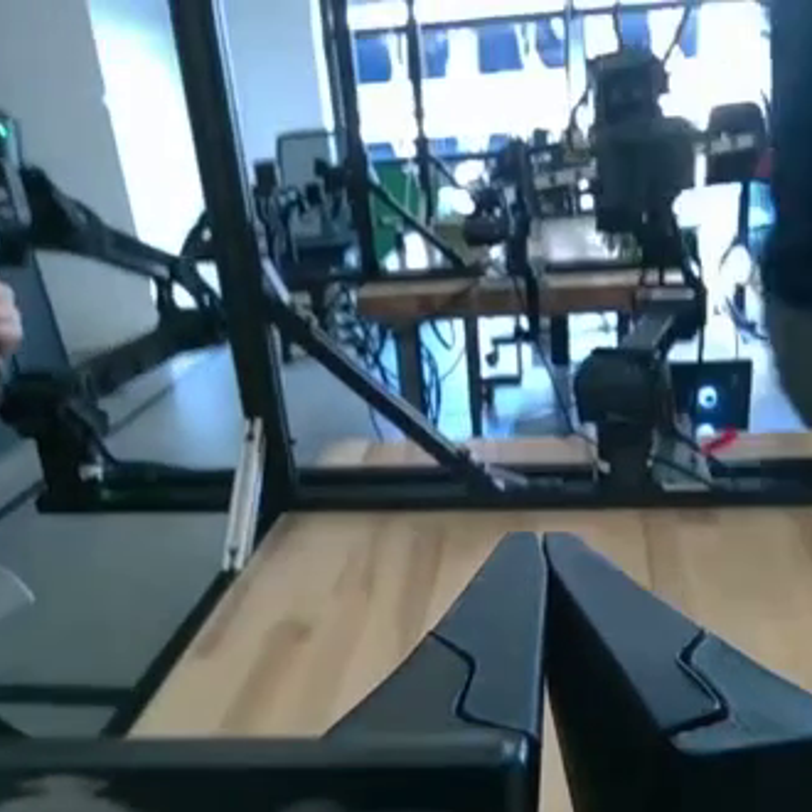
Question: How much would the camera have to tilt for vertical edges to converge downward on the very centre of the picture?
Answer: 68 degrees

